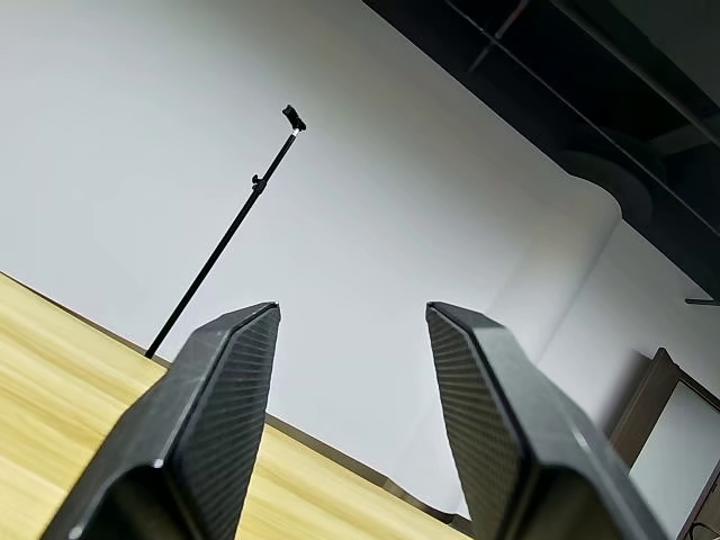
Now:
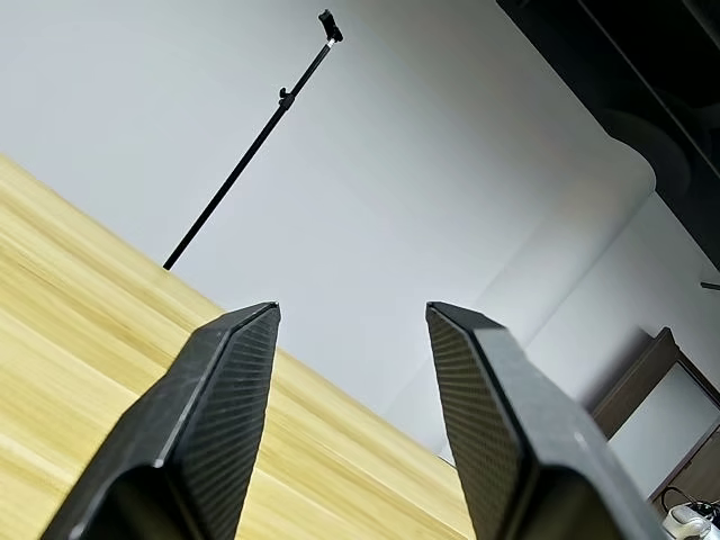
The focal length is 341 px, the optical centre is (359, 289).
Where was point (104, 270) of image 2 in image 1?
[85, 374]
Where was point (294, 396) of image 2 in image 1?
[288, 483]
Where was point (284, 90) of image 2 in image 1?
[256, 177]
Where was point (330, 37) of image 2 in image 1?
[294, 127]
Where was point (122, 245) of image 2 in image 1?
[105, 342]
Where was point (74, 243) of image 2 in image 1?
[56, 349]
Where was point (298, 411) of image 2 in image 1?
[293, 501]
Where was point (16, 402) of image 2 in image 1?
out of view
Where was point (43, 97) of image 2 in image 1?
[28, 195]
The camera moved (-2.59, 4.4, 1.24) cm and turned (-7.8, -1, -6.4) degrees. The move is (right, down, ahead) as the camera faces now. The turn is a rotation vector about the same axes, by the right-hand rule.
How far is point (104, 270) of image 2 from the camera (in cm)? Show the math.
Match in image 1: (85, 374)
Lens distortion: small
Without the rotation = (85, 374) rotated by (7.8, 1, 6.4) degrees = (94, 296)
Shift in y = 296 - 270 = 26 px
Pixels from centre = 296 - 289 = 7 px
Depth = (focal length * move down - pixels from centre * move ahead) / shift = (341 * 4.4 - 7 * 1.24) / 26 = (1500.4 - 8.68) / 26 = 1491.72 / 26 = 57.4 cm
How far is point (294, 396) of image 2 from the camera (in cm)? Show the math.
Match in image 1: (288, 483)
Lens distortion: small
Without the rotation = (288, 483) rotated by (7.8, 1, 6.4) degrees = (281, 417)
Shift in y = 417 - 396 = 21 px
Pixels from centre = 417 - 289 = 128 px
Depth = (focal length * move down - pixels from centre * move ahead) / shift = (341 * 4.4 - 128 * 1.24) / 21 = (1500.4 - 158.72) / 21 = 1341.68 / 21 = 63.9 cm
